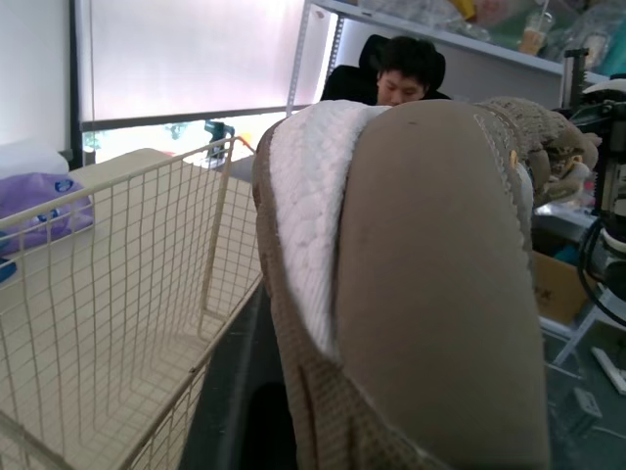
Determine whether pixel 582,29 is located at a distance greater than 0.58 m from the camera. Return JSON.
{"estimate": true}
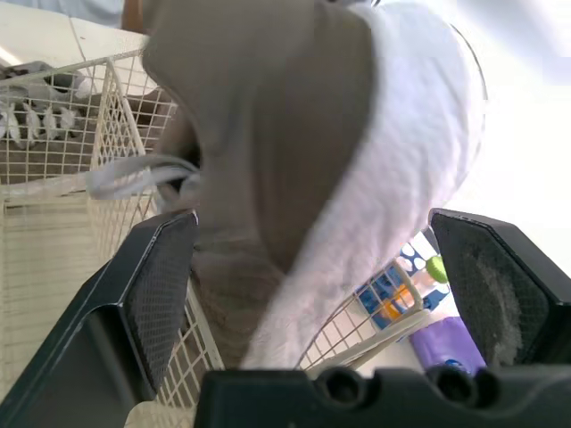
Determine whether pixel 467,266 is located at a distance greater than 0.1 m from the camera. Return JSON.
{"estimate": false}
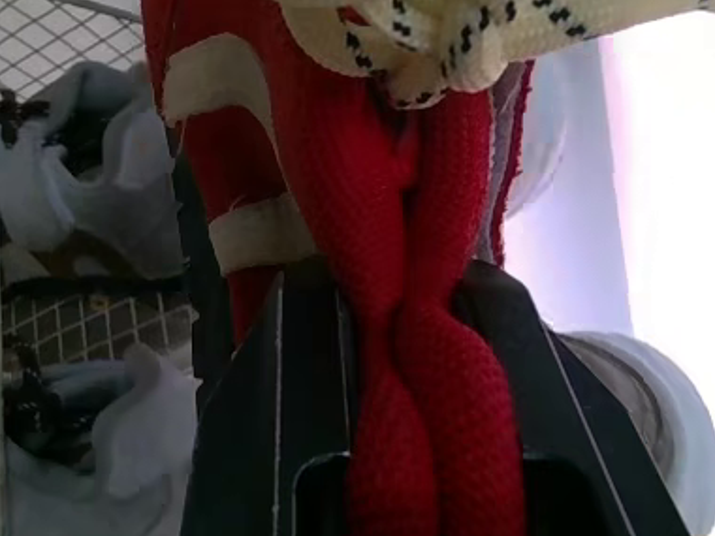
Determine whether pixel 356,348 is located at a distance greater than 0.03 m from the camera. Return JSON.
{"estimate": true}
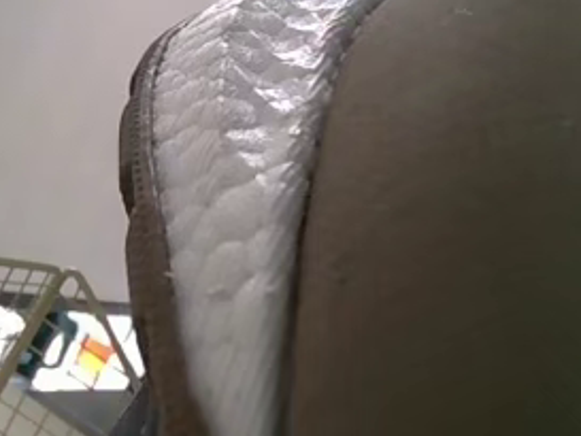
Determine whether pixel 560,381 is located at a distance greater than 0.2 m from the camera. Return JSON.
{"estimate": false}
